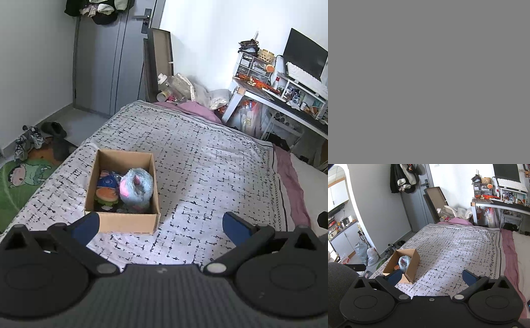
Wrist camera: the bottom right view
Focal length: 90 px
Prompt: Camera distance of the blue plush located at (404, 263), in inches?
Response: 19.2 in

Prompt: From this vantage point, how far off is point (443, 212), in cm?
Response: 111.5 cm

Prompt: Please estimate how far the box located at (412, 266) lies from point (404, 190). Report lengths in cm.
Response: 142.7 cm

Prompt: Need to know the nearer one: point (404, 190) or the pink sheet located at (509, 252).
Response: the pink sheet located at (509, 252)

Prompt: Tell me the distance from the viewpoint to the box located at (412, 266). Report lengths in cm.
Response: 49.3 cm

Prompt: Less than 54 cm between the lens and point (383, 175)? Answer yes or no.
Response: no

